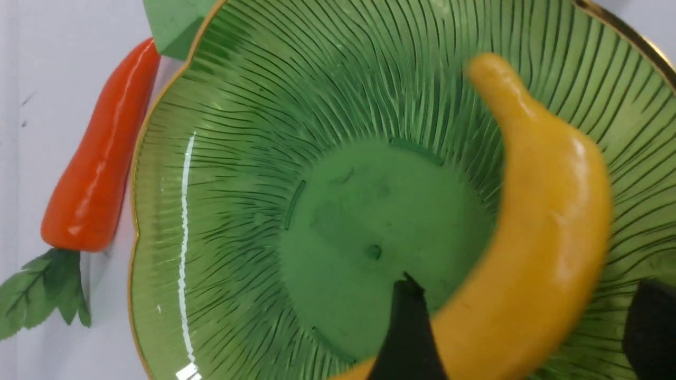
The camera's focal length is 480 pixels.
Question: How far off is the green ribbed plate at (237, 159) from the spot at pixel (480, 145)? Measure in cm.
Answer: 13.1

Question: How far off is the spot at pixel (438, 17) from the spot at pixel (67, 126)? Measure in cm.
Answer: 30.8

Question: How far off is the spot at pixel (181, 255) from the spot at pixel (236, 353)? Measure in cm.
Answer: 5.9

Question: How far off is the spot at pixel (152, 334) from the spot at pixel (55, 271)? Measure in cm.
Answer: 13.2

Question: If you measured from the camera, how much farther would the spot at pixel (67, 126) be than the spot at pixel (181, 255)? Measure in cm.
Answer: 11.4

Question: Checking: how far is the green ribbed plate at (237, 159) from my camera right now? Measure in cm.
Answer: 25.8

